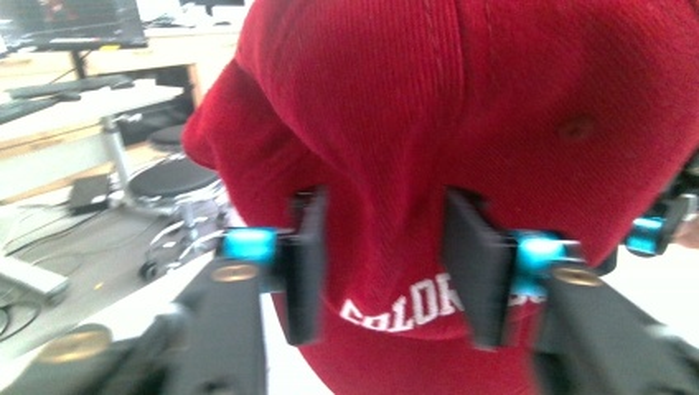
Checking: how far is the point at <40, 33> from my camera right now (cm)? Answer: 139.7
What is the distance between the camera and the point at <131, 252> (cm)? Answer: 158.4
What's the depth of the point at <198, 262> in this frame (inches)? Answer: 19.8
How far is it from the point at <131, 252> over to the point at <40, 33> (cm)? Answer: 94.1
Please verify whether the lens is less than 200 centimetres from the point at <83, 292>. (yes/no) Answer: Yes.
